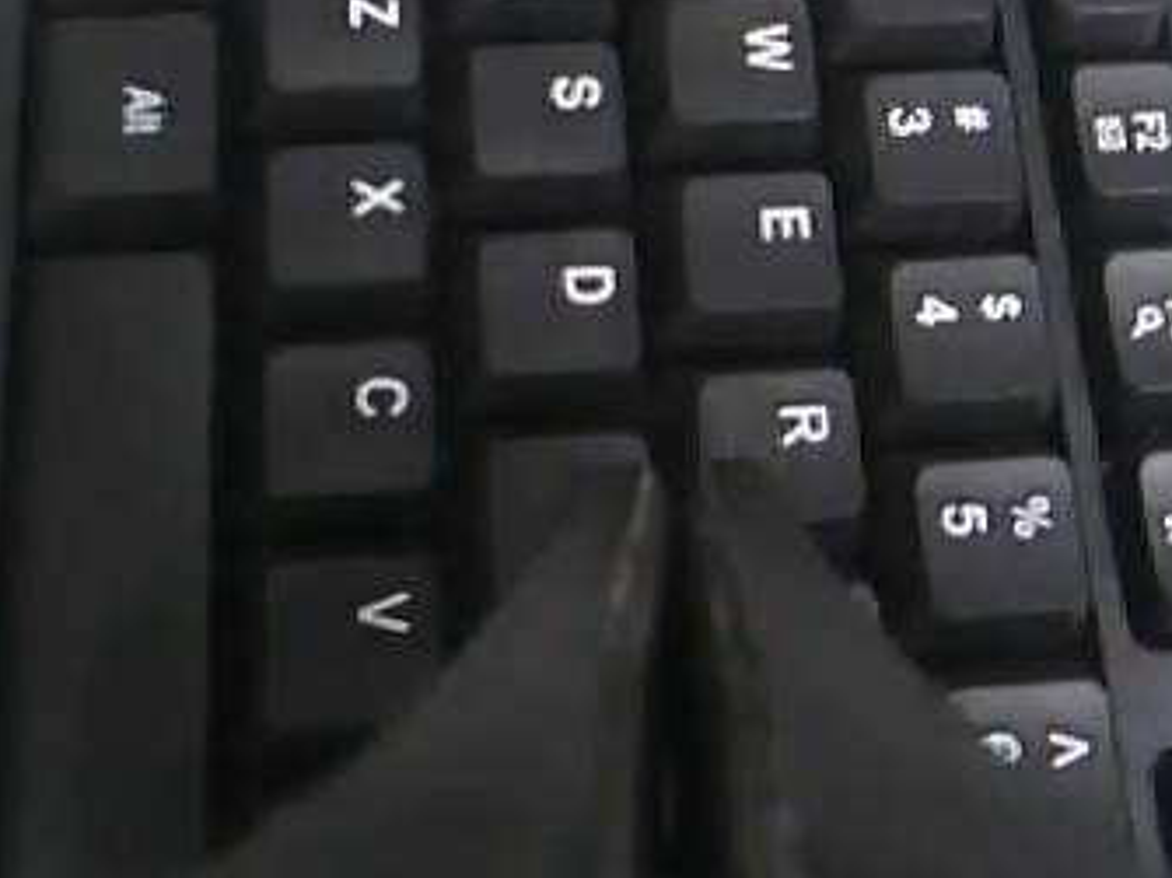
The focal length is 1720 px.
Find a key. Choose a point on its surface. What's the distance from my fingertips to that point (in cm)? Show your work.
Where the fingertips would meet: at (675, 678), depth ≈ 12.0 cm
Key: at (120, 89), depth ≈ 16.2 cm
Ahead = object depth - fingertip depth = 16.2 - 12.0 = 4.2 cm
Right of the fingertips ≈ -5.1 cm
Down from the fingertips ≈ -4.4 cm
Distance = sqrt(ahead^2 + right^2 + down^2) = sqrt(4.2^2 + (-5.1)^2 + (-4.4)^2) = 7.9 cm
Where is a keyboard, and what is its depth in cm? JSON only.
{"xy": [470, 36], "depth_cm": 16.8}
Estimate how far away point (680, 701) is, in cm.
10.5
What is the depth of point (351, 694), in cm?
14.4
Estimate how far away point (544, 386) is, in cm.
15.5
